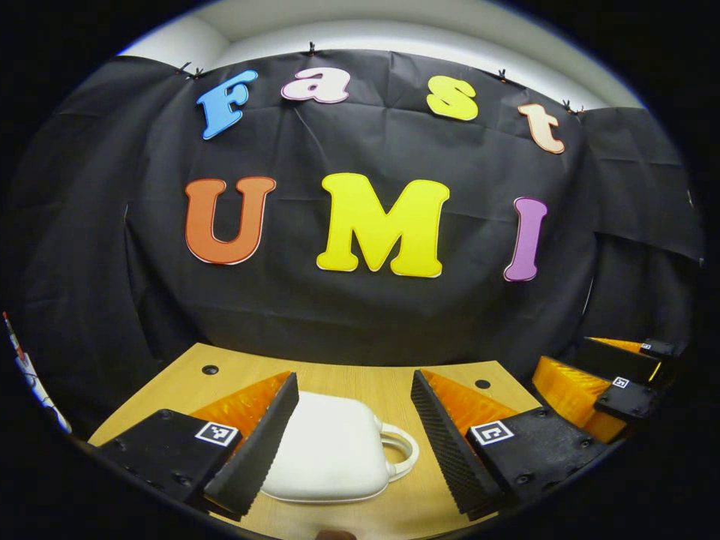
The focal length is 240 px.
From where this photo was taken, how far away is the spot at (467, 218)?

59.1cm

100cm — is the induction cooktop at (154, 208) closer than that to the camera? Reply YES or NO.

no induction cooktop in this image

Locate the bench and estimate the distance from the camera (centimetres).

(361, 375), 63.1cm

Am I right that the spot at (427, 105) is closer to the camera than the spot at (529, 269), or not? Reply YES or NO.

YES

